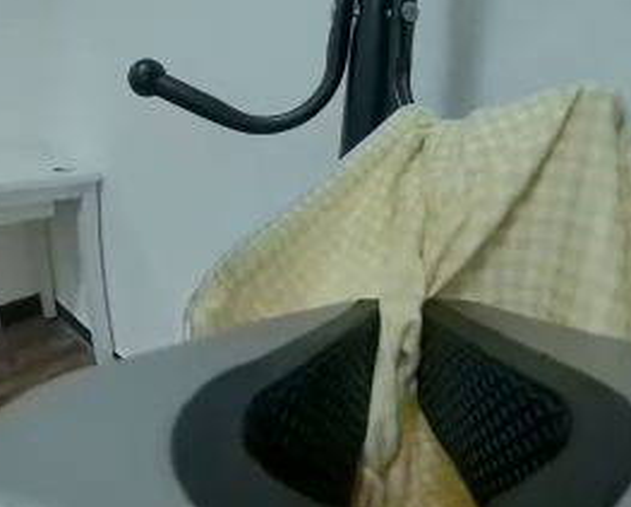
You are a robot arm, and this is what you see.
Query: Judging by depth only, is the surface at (x=253, y=80) nearer to the viewer than the surface at (x=233, y=181)? Answer yes or no.
Result: Yes
Query: Judging by depth only, is the surface at (x=123, y=123) nearer to the viewer than the surface at (x=178, y=10)? Answer yes or no.
Result: No
Query: Judging by depth only, is the surface at (x=565, y=6) nearer to the viewer than the surface at (x=116, y=224)? Answer yes or no.
Result: Yes
Query: I want to know how far the surface at (x=149, y=207) is from the camera. [cm]
Result: About 104.9 cm
